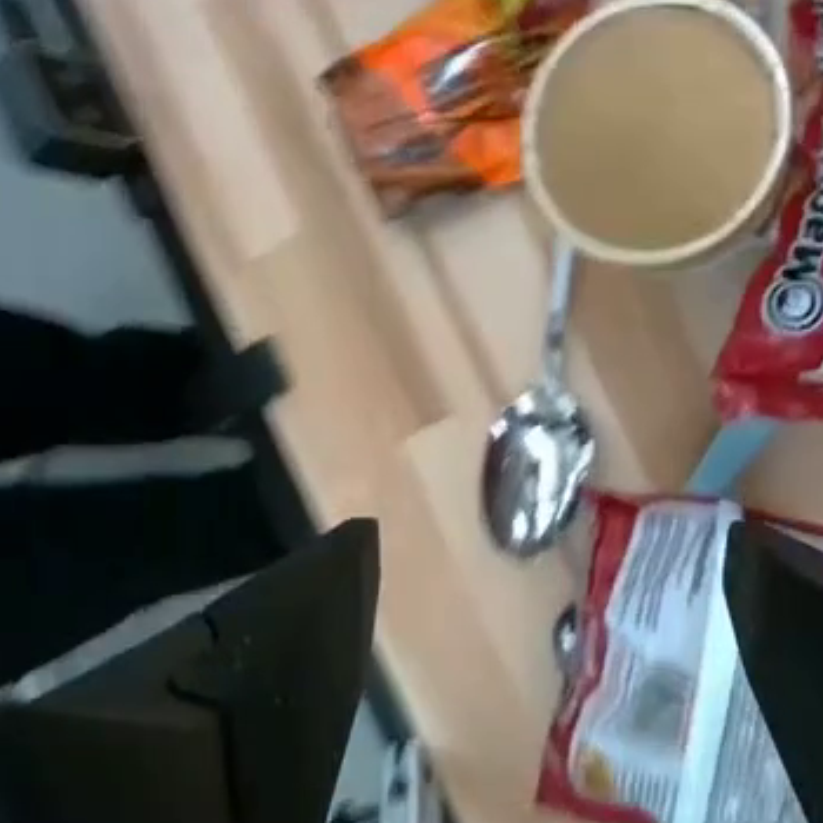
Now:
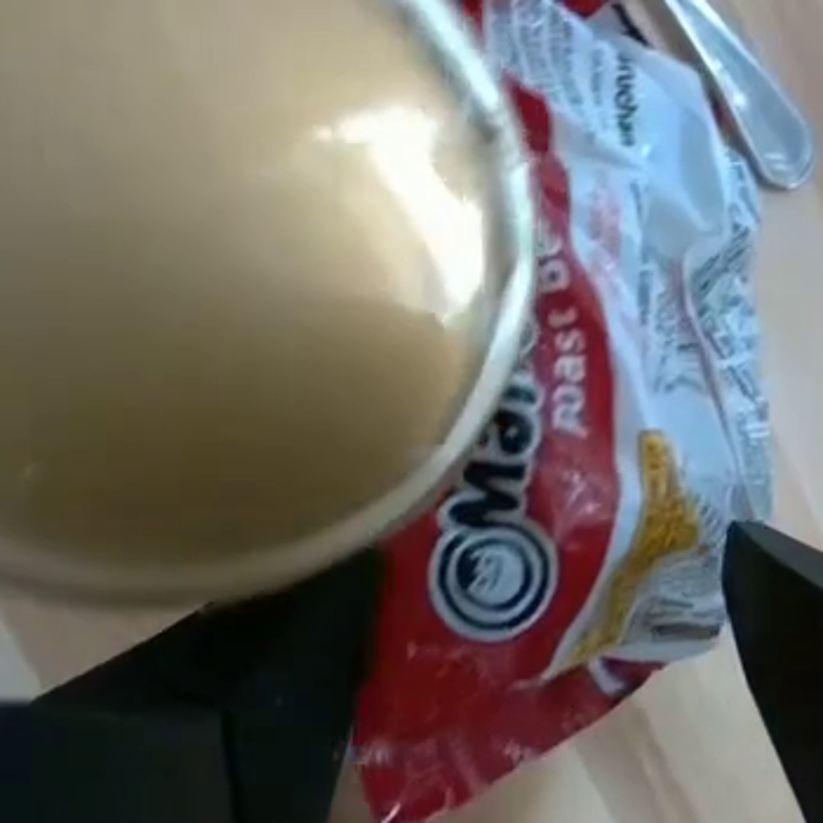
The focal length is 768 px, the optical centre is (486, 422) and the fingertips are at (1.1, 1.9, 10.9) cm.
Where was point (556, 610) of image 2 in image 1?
out of view
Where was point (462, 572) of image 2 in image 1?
[779, 299]
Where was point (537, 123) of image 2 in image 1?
out of view
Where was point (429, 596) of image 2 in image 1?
[760, 308]
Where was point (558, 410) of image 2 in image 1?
out of view
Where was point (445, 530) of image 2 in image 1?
[776, 279]
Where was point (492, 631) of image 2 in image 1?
[789, 330]
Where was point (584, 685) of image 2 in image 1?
out of view
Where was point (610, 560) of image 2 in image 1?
out of view
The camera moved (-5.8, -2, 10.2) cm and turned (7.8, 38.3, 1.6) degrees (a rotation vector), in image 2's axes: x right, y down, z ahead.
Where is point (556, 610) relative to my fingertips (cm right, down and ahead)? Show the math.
In image 1: out of view, so can't triangulate
Depth by eye ≈ 9.6 cm
Right of the camera = (x - centre x) · depth / focal length = (556 - 486) · 9.6 / 768 = 0.9 cm
Down from the camera = (y - centre y) · depth / focal length = (610 - 422) · 9.6 / 768 = 2.4 cm
Offset = (right, down, depth) - fingertips = (0.9, 2.4, 9.6) - (1.1, 1.9, 10.9) = (-0.2, 0.5, -1.3) cm
Between the fingers? yes
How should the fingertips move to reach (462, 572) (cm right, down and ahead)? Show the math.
In image 1: (779, 299)
Lens distortion: small
Without the rotation = (779, 299) rotated by (-7.8, -38.3, -1.6) degrees = (242, 409)
Disparity in x = 242 - 462 = -220 px
Pixels from centre = 242 - 486 = -244 px
Depth = (focal length · move right - pixels from centre · move ahead) / disparity = (768 · (-5.8) - (-244) · 10.2) / (-220) = (-4454.4 - (-2488.8)) / (-220) = -1965.6 / (-220) = 8.9 cm
Right of the camera = (x - centre x) · depth / focal length = (462 - 486) · 8.9 / 768 = -0.3 cm
Down from the camera = (y - centre y) · depth / focal length = (572 - 422) · 8.9 / 768 = 1.7 cm
Offset = (right, down, depth) - fingertips = (-0.3, 1.7, 8.9) - (1.1, 1.9, 10.9) = (-1.4, -0.2, -2.0) cm
Between the fingers? yes
